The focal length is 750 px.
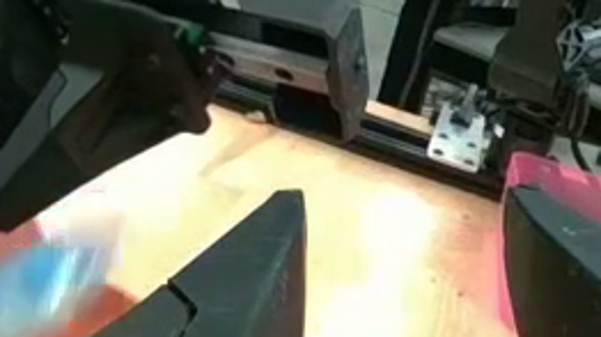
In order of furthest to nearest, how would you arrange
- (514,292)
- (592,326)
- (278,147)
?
(278,147), (514,292), (592,326)

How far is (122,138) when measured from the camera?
0.757 feet

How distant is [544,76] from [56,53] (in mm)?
492

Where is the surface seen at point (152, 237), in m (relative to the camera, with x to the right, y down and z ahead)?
(-0.099, 0.045, 0.513)

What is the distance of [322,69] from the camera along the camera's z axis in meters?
0.21

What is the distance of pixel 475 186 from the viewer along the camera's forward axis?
2.349ft

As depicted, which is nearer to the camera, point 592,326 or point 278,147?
point 592,326

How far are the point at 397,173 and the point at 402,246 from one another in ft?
0.45

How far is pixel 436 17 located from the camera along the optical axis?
1070 millimetres

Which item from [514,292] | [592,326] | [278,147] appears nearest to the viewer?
[592,326]

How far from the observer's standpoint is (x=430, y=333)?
492mm

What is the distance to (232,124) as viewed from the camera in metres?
0.72

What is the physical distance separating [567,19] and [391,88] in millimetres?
558

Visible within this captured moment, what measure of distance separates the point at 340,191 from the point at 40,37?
430 mm

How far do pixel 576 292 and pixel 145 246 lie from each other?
443mm

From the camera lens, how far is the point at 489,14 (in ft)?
3.57

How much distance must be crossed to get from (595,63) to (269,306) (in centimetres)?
99.6

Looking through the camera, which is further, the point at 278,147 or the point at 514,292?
the point at 278,147

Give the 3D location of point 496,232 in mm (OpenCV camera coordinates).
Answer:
(171, 55, 651)

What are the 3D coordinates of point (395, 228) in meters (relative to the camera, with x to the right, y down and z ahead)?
(0.078, 0.047, 0.613)

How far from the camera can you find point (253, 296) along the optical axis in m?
0.07

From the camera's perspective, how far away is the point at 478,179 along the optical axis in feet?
2.34
